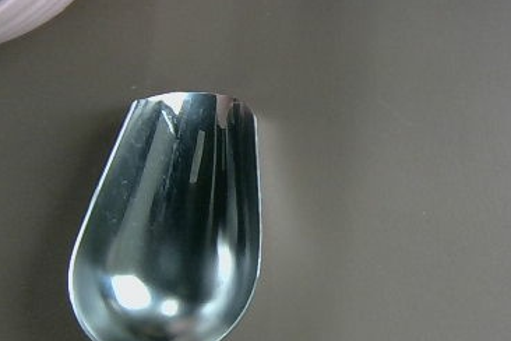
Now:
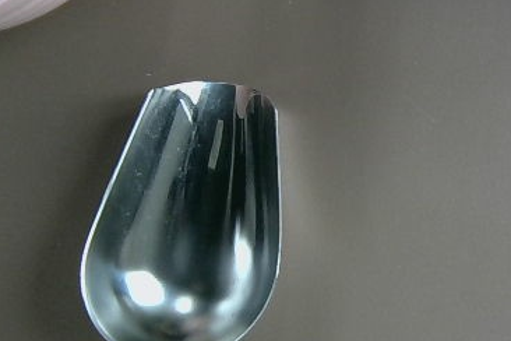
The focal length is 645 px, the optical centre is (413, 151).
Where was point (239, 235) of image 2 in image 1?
[221, 240]
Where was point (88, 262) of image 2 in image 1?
[76, 267]
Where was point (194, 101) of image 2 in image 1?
[176, 111]
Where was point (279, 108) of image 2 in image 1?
[259, 115]
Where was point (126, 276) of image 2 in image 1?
[112, 280]
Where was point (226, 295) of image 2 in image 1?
[210, 298]
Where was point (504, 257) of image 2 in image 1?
[481, 254]
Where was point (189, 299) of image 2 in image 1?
[174, 302]
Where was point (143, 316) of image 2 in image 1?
[129, 319]
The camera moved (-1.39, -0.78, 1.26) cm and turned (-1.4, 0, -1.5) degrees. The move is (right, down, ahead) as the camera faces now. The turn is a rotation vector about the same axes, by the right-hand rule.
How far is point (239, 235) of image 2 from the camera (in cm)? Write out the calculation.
Same point in image 1: (221, 240)
Lens distortion: small
Corrected for the turn = (221, 240) rotated by (1.4, 0, 1.5) degrees = (220, 219)
Disparity in x = 220 - 239 = -19 px
Pixels from centre = 220 - 413 = -193 px
Depth = (focal length * move right - pixels from centre * move ahead) / disparity = (645 * (-1.39) - (-193) * 1.26) / (-19) = (-896.55 - (-243.18)) / (-19) = -653.37 / (-19) = 34.4 cm
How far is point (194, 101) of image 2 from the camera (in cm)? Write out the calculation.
Same point in image 1: (176, 111)
Lens distortion: small
Corrected for the turn = (176, 111) rotated by (1.4, 0, 1.5) degrees = (177, 89)
Disparity in x = 177 - 194 = -17 px
Pixels from centre = 177 - 413 = -236 px
Depth = (focal length * move right - pixels from centre * move ahead) / disparity = (645 * (-1.39) - (-236) * 1.26) / (-17) = (-896.55 - (-297.36)) / (-17) = -599.19 / (-17) = 35.2 cm
